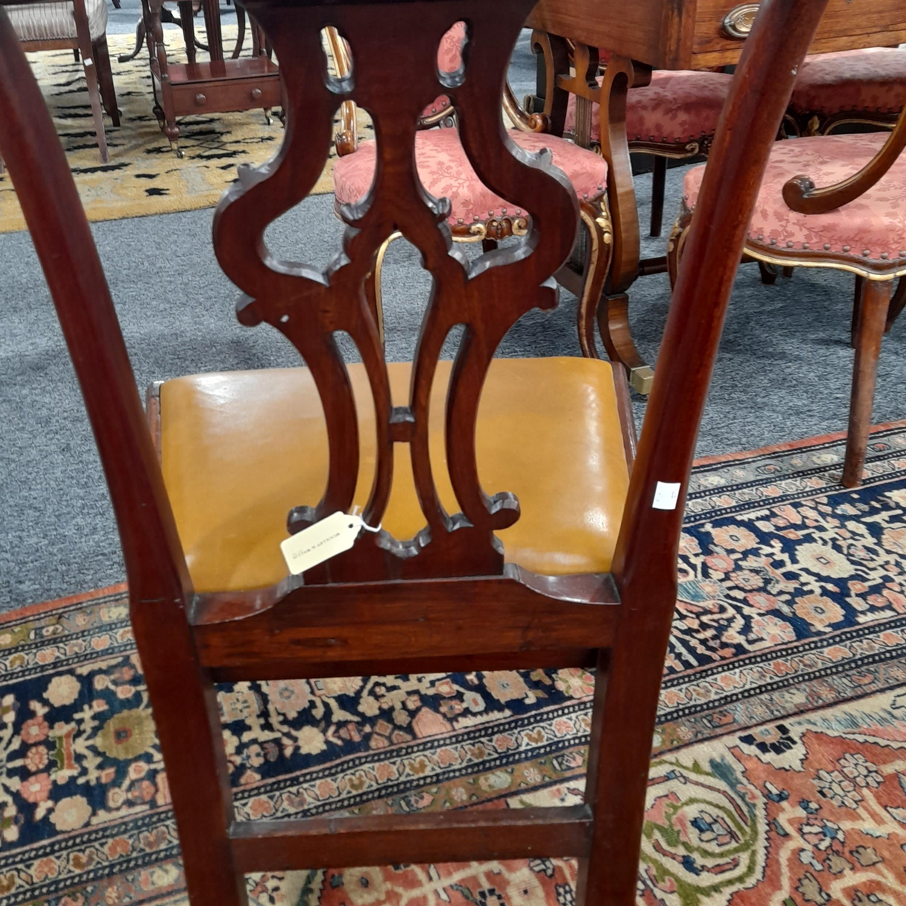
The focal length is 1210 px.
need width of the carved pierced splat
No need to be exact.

0.24 meters

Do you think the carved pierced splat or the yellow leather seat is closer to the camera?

the carved pierced splat

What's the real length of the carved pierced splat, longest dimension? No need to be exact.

0.40 meters

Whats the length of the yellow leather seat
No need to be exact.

0.42 meters

